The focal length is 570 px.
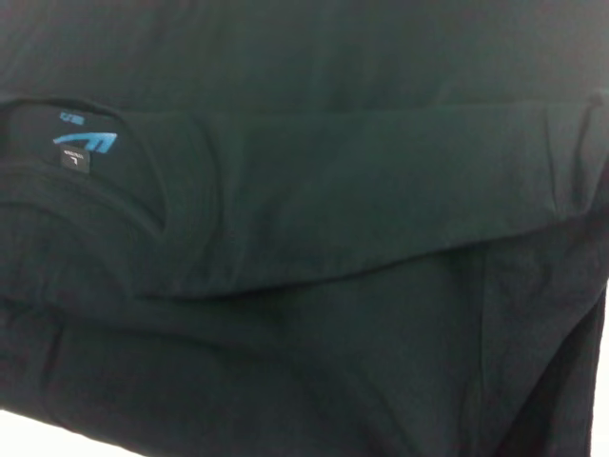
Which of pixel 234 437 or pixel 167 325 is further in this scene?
pixel 167 325

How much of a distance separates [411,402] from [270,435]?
0.191ft

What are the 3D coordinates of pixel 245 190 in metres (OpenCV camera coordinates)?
(-0.034, -0.020, 0.295)

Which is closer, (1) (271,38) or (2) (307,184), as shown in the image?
(2) (307,184)

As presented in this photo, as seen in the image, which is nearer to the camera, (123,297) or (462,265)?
(462,265)

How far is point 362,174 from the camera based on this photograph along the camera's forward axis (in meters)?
0.279

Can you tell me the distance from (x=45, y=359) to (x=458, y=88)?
0.242 m

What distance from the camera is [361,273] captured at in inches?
10.00

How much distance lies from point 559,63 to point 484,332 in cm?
13.9

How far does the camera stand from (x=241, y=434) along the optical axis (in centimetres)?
23.6

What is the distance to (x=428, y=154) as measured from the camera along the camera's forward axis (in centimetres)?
27.3

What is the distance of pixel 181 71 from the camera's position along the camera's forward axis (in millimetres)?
361

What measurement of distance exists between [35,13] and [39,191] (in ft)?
0.617

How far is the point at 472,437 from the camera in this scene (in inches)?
8.43

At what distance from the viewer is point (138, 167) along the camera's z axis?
330 millimetres

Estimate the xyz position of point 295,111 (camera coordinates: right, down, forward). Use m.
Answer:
(-0.008, -0.064, 0.313)

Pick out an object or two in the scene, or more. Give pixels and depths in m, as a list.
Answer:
- shirt (362, 190): 0.275 m
- label (87, 143): 0.354 m

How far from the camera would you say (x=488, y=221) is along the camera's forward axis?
0.246 metres
